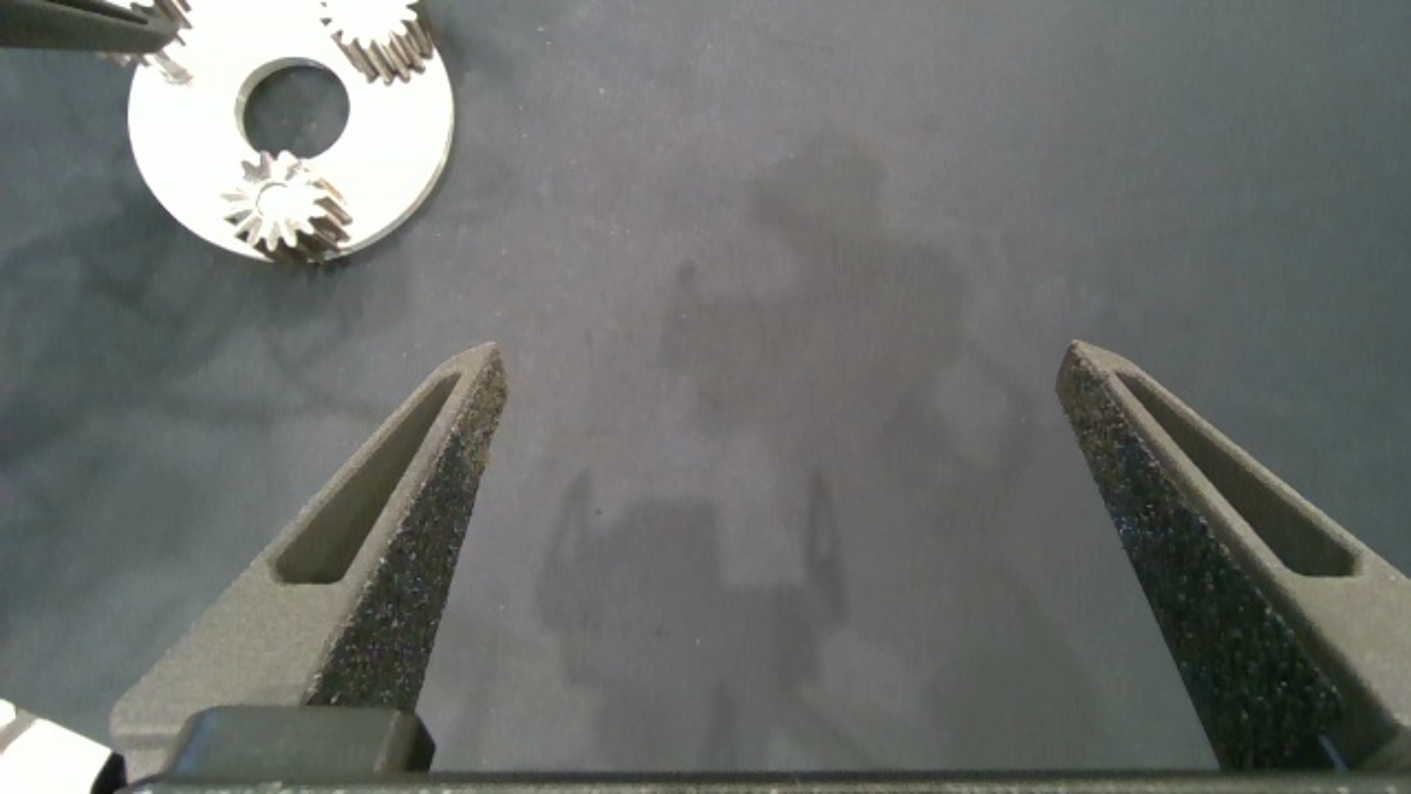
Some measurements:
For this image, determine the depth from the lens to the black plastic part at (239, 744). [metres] ~0.059 m.
